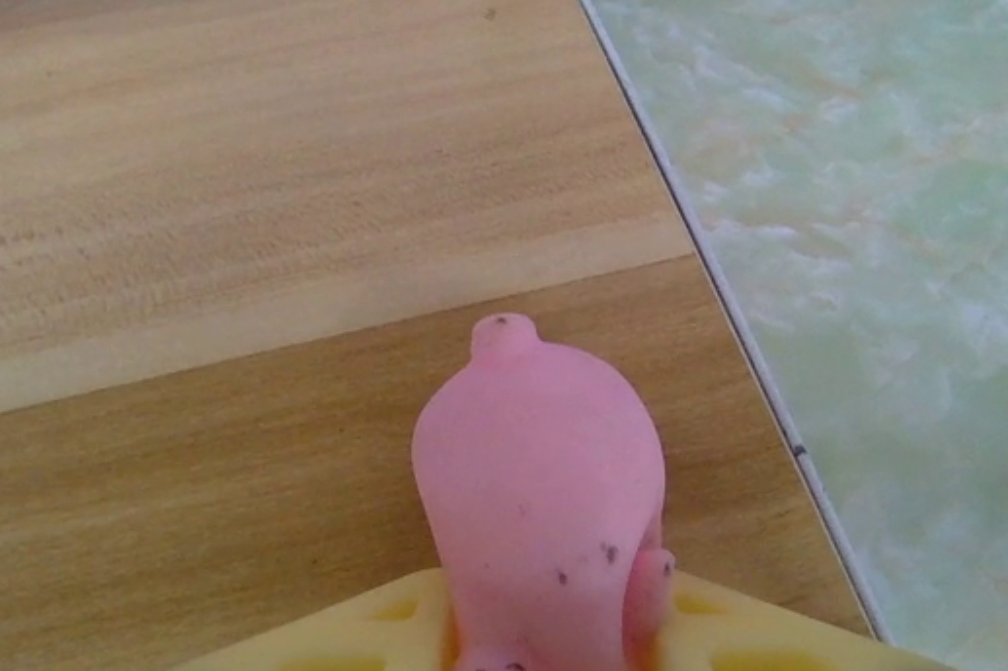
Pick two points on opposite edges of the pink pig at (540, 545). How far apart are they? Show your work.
Actual span ≈ 2.2 cm
Opposite edges: (438, 556), (660, 533)
Span in pixels = √((660 − 438)² + (556 − 533)²) = 223 px
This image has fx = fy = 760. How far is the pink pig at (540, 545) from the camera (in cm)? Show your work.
Depth = focal length × actual span ÷ span in pixels = 760 × 2.2 ÷ 223 = 7.5 cm
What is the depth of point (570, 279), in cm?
12.9
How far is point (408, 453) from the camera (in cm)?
11.3
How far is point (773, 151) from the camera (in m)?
0.358
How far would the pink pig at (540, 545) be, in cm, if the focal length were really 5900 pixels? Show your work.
Depth = focal length × actual span ÷ span in pixels = 5900 × 2.2 ÷ 223 = 58.2 cm
